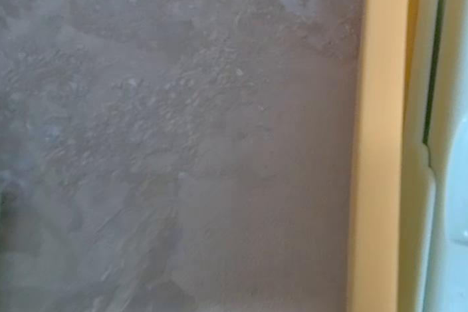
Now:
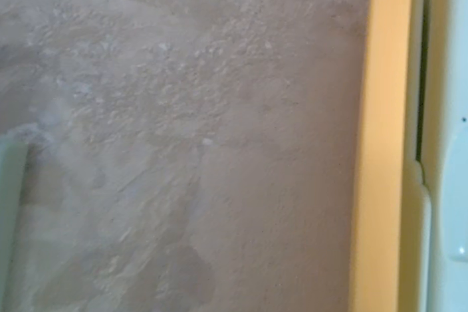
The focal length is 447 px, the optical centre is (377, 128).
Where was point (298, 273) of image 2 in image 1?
[282, 299]
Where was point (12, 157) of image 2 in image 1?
out of view
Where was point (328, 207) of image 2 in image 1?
[309, 231]
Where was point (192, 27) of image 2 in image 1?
[161, 60]
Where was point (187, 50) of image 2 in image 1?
[157, 84]
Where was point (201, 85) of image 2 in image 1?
[173, 119]
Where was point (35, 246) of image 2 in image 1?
[17, 293]
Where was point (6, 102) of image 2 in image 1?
out of view
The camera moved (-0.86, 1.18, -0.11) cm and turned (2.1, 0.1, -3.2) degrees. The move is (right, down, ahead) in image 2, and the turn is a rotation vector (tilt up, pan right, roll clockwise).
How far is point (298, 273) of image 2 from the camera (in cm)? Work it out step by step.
Match in image 1: (282, 299)
Lens distortion: small, but non-square pixels can throw off triangulation
Depth ≈ 14.5 cm
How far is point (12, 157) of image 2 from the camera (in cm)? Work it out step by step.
Match in image 1: out of view, so can't triangulate
Depth ≈ 12.5 cm
